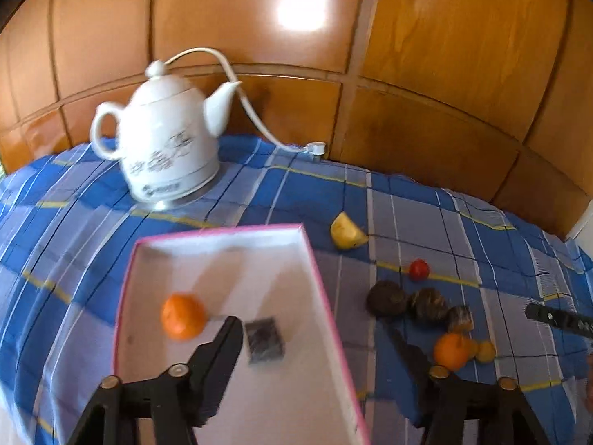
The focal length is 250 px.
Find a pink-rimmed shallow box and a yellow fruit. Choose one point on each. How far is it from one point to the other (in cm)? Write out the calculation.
Pink-rimmed shallow box: at (288, 431), depth ~ 16.3 cm
Yellow fruit: at (347, 235), depth ~ 28.2 cm
Difference in the image plane ~ 17.2 cm
Depth difference = 28.2 - 16.3 = 11.9 cm
Distance = sqrt(difference in the image plane**2 + depth difference**2) = sqrt(17.2**2 + 11.9**2) = 20.9 cm
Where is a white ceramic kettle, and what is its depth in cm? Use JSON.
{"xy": [167, 126], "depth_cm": 23.7}
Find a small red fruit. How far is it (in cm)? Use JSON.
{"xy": [419, 270], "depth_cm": 27.7}
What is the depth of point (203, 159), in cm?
30.0
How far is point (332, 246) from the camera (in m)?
0.299
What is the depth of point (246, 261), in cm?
26.4
